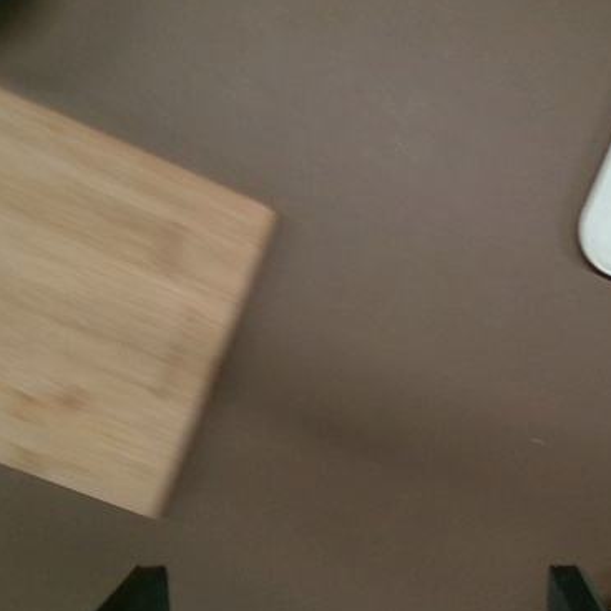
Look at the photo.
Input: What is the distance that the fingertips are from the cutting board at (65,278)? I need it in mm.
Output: 357 millimetres
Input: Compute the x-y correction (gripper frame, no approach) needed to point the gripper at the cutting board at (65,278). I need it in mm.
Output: 215 millimetres left and 78 millimetres up
